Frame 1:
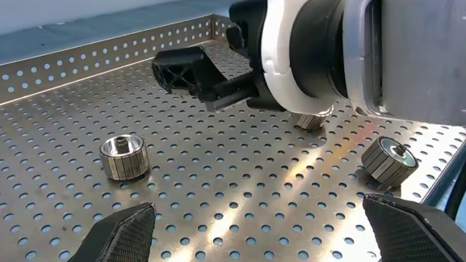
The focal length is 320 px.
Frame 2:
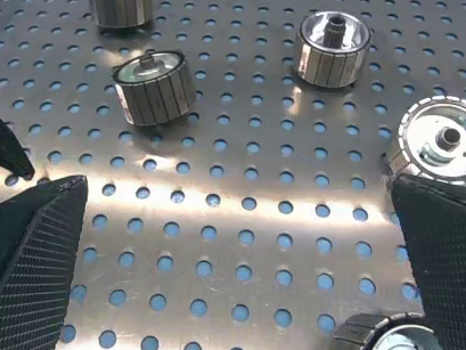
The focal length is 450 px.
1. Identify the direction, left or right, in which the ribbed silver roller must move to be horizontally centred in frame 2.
right
